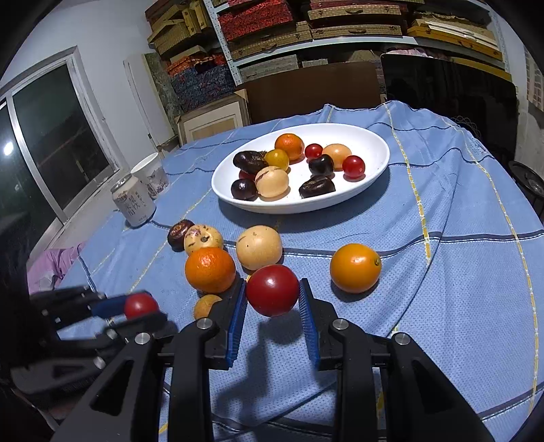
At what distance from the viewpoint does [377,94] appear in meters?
0.898

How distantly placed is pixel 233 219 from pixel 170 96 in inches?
67.66

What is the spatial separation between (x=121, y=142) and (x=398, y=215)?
1.594 m

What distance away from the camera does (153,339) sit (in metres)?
0.065

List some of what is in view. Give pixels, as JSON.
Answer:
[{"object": "round table", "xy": [476, 238]}]

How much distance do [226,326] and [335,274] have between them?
0.089m

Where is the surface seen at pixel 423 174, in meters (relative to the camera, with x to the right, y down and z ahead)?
(0.200, -0.076, 0.220)

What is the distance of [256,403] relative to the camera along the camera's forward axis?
10.6 cm

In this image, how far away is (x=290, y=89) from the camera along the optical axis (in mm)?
1060

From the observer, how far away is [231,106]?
1.194 meters

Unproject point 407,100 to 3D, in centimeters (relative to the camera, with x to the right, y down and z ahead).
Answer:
(72.1, -70.4, 78.6)

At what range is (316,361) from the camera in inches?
2.60

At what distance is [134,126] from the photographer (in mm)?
1125

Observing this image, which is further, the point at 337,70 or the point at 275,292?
the point at 337,70

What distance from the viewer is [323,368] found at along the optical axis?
0.212 feet

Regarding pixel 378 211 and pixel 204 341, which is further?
pixel 378 211

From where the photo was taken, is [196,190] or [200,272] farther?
[196,190]

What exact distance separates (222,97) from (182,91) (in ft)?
1.395
